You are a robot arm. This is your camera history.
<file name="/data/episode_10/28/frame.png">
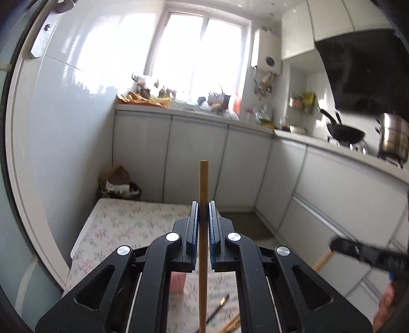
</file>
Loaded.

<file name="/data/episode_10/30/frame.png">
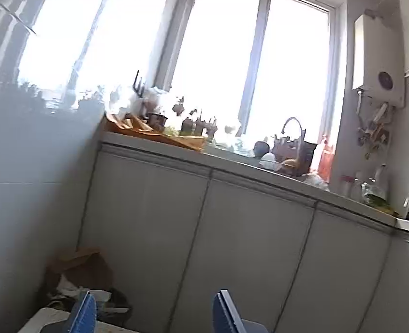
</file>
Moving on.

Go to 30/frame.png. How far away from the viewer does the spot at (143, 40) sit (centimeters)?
roughly 122.9cm

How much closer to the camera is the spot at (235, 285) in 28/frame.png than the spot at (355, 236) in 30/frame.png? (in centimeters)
66.3cm

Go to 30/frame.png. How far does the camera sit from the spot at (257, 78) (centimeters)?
roughly 171.9cm

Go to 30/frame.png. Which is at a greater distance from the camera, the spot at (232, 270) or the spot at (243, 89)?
the spot at (243, 89)

